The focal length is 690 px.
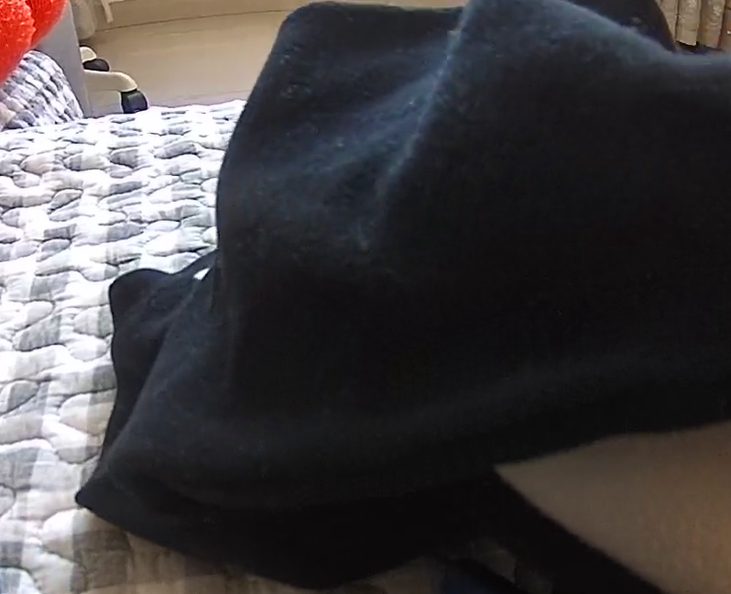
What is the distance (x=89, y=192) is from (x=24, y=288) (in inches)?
2.95

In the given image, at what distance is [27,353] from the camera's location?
0.725ft

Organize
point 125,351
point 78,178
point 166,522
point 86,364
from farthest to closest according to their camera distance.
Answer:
point 78,178 > point 86,364 > point 125,351 > point 166,522

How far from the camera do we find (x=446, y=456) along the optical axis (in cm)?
8.8

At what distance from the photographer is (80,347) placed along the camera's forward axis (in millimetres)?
222

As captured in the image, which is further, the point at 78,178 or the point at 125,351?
the point at 78,178

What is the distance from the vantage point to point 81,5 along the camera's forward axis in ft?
5.64

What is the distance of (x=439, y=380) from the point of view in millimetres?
89

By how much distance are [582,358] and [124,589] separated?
0.13 meters

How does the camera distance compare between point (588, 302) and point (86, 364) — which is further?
point (86, 364)

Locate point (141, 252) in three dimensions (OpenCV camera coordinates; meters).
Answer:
(-0.090, -0.019, 0.269)

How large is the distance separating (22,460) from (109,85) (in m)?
1.36

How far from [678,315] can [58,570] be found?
0.508 ft

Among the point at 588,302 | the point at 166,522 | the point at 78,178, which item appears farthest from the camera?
the point at 78,178

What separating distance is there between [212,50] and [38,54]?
1.19 meters

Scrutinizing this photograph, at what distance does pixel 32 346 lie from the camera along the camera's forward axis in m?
0.22

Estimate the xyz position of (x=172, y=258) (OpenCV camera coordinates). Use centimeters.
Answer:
(-7.6, -1.6, 26.4)

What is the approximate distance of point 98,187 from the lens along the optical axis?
1.028 feet

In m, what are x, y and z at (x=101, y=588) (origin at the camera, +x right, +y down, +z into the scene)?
(-0.064, 0.072, 0.149)

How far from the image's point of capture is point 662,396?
0.07m

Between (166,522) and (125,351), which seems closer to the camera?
(166,522)

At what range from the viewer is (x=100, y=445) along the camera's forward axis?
18.7 centimetres

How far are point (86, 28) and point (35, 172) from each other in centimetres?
173.3
